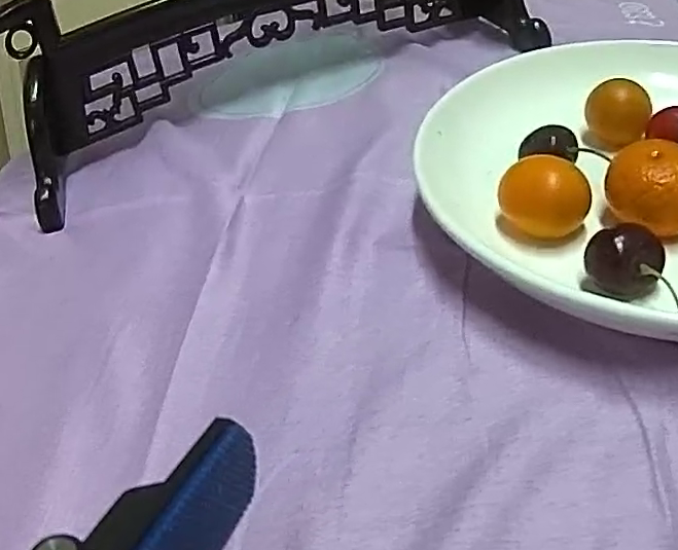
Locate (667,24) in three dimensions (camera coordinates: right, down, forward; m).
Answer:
(0.273, -0.219, 0.460)

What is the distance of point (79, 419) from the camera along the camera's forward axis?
9.84 inches

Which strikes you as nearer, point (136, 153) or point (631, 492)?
point (631, 492)

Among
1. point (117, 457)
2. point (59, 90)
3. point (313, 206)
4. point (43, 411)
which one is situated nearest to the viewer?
point (117, 457)

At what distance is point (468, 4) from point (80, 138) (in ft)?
1.078

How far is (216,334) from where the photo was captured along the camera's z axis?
0.271 metres

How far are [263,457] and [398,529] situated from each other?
0.057 metres

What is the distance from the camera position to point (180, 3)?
41.1 cm

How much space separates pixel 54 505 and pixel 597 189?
0.278 meters

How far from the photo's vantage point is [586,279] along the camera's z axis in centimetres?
23.6

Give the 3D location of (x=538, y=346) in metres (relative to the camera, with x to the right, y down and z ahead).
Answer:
(0.073, 0.027, 0.224)

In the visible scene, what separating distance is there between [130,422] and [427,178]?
16.1 centimetres

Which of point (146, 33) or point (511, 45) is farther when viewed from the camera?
point (511, 45)

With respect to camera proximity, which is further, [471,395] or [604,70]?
[604,70]

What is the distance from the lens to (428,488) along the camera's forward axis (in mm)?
190

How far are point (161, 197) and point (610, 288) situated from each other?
273 millimetres

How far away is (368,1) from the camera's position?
46.9cm

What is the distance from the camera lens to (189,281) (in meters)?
0.306

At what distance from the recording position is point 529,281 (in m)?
0.204

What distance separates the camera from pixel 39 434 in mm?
249

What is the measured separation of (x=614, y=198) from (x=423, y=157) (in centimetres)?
8.7

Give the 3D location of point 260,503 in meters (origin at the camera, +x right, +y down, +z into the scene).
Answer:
(-0.029, 0.075, 0.201)

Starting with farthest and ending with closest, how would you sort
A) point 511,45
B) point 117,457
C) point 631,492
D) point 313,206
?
point 511,45 > point 313,206 > point 117,457 > point 631,492
